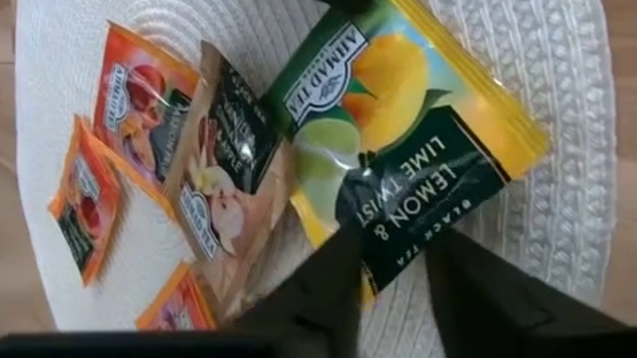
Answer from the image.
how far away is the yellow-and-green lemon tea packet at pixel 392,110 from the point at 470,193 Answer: Approx. 3.0 cm.
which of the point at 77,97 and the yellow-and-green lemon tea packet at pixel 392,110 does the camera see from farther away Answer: The point at 77,97.
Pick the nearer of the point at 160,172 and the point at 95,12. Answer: The point at 160,172.
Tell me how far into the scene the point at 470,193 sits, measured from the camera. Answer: Approx. 10.1 cm.
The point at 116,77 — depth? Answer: Approx. 21.4 cm.
